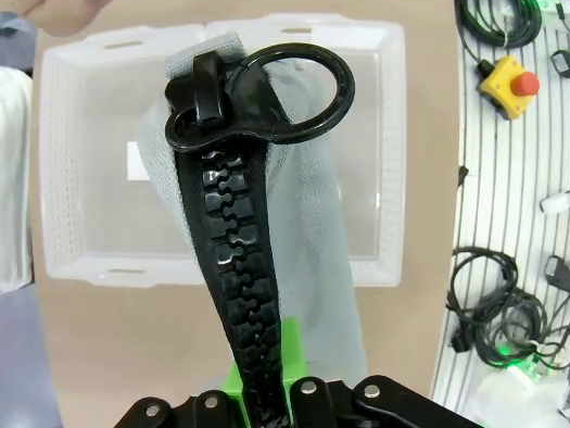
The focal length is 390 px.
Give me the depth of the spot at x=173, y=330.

508mm

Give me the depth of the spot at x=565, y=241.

600mm

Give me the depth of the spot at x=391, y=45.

401mm

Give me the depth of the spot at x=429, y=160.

469mm

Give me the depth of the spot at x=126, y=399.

524mm

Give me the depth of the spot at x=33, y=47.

1305mm

